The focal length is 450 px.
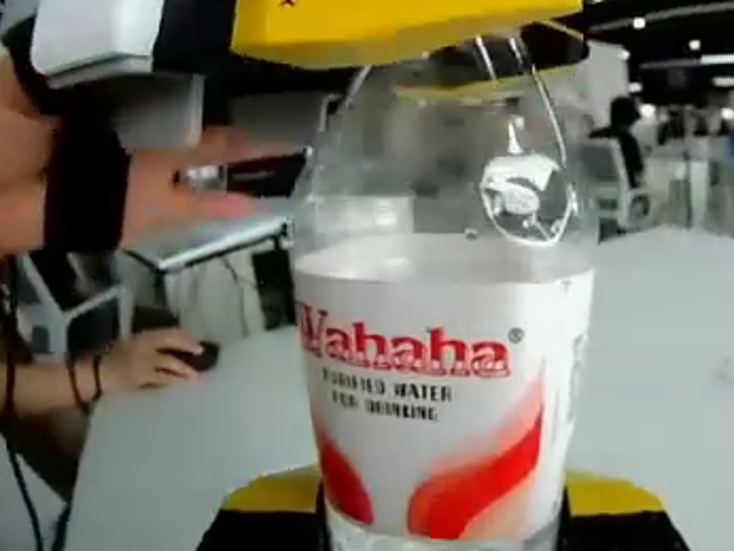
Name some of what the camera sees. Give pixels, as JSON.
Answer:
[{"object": "clear water bottle", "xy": [442, 390]}]

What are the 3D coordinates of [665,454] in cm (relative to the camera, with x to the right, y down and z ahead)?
(21.0, 13.2, 25.4)

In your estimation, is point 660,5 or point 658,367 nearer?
point 658,367

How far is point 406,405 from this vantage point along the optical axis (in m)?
0.07

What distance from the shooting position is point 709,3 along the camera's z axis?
2.99 metres

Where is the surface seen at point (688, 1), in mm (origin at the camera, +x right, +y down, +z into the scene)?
(3191, -2928, 3135)

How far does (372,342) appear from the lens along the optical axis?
65 mm

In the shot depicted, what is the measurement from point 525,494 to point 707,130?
3.74 metres

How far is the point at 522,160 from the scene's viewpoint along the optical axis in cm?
6.2

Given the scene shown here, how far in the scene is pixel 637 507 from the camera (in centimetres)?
7.2

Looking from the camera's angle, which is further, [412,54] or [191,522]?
[191,522]

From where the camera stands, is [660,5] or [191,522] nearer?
[191,522]

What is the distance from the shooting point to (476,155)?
62 mm

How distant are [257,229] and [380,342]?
1.921ft

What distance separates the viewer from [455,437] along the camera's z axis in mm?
64

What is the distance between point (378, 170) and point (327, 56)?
1.9 cm

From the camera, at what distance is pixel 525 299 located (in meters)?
0.06

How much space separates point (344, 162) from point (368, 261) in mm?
17
